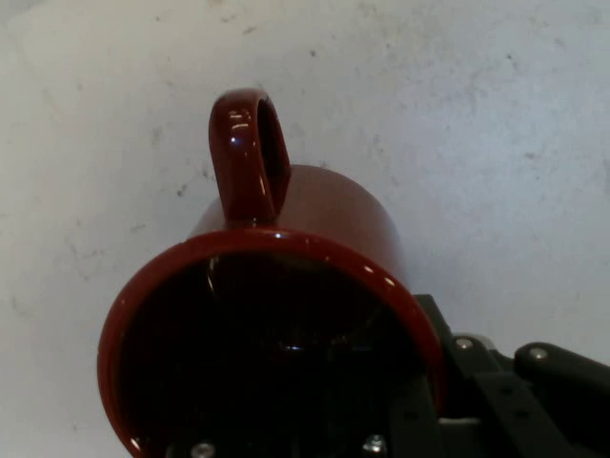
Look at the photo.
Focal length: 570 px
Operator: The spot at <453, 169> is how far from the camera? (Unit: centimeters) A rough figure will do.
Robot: 26
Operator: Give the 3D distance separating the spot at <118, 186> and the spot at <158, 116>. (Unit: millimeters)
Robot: 42
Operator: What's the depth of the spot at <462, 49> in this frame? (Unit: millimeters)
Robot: 266
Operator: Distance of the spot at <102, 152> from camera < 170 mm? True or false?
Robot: False
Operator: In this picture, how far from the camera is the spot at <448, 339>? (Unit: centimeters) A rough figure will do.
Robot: 14
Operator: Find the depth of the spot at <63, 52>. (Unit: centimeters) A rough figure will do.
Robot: 32
